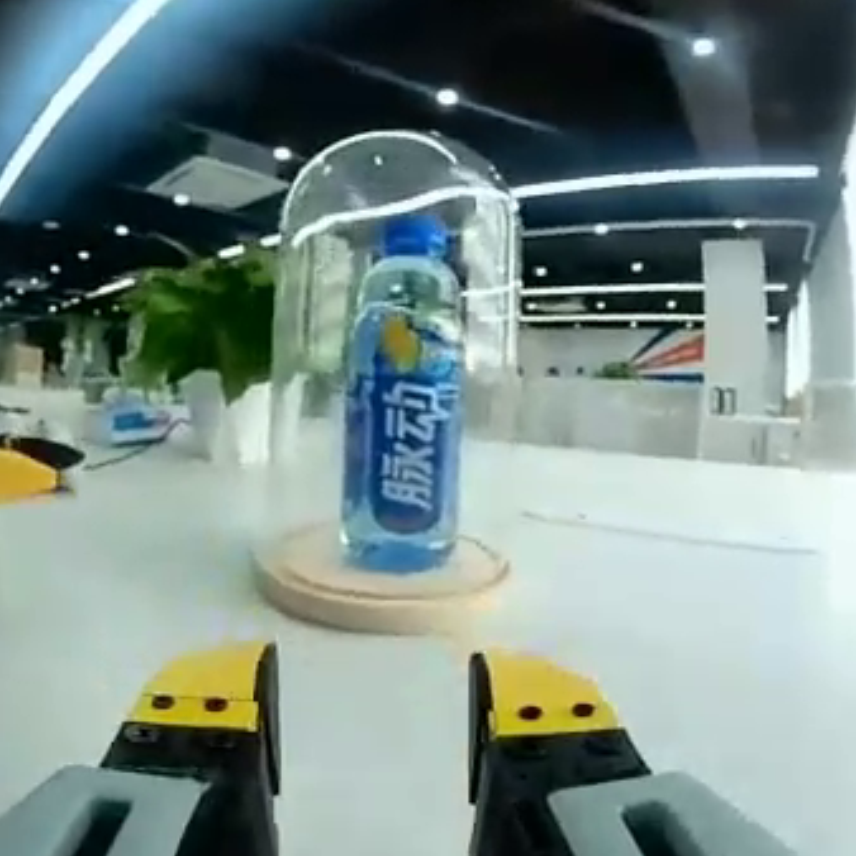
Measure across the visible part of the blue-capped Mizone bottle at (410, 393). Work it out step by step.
True size ~ 6.3 cm
Edges: (348, 392), (460, 395)
Apparent size = sqrt((460 - 348)**2 + (395 - 392)**2) = 112 px
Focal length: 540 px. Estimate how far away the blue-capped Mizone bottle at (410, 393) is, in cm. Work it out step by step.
Distance from the camera = focal length * true size / apparent size = 540 * 6.3 / 112 = 30.4 cm
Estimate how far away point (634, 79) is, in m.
2.586
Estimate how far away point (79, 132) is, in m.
3.228
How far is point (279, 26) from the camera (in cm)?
244.2
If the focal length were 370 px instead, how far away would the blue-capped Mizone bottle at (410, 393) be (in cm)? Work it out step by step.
Distance from the camera = focal length * true size / apparent size = 370 * 6.3 / 112 = 20.8 cm
